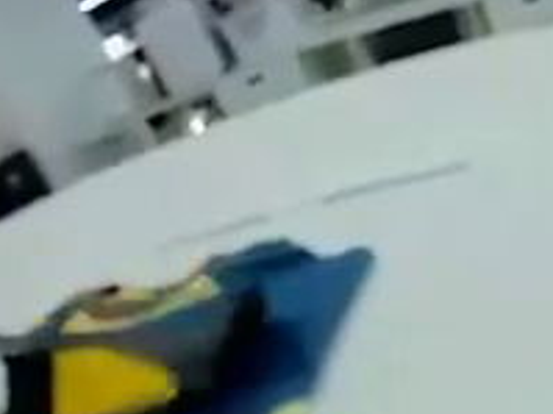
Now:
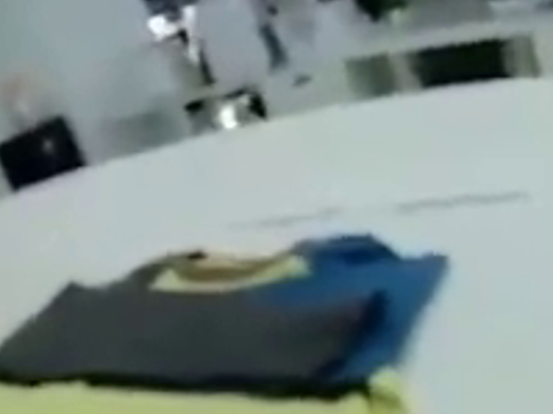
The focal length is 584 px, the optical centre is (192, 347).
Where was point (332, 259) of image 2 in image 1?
[243, 273]
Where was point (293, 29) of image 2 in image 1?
[240, 30]
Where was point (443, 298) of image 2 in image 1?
[367, 295]
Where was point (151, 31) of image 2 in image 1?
[106, 52]
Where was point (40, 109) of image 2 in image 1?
[1, 145]
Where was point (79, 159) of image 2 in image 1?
[45, 189]
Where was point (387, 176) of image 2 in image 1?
[320, 167]
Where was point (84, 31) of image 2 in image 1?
[36, 61]
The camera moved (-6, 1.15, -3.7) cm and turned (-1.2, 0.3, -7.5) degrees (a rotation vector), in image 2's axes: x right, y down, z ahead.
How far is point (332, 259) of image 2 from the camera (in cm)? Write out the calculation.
In image 1: (243, 273)
Lens distortion: small
With the camera's turn undone = (243, 273) rotated by (1.2, -0.3, 7.5) degrees = (250, 268)
Disparity in x = 250 - 332 = -82 px
Pixels from centre = 250 - 192 = 58 px
Depth = (focal length * move right - pixels from centre * move ahead) / disparity = (584 * (-6) - 58 * (-3.7)) / (-82) = (-3504 - (-214.6)) / (-82) = -3289.4 / (-82) = 40.1 cm
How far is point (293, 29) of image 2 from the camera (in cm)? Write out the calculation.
In image 1: (240, 30)
Lens distortion: too large to triangulate
Depth: about 223.1 cm
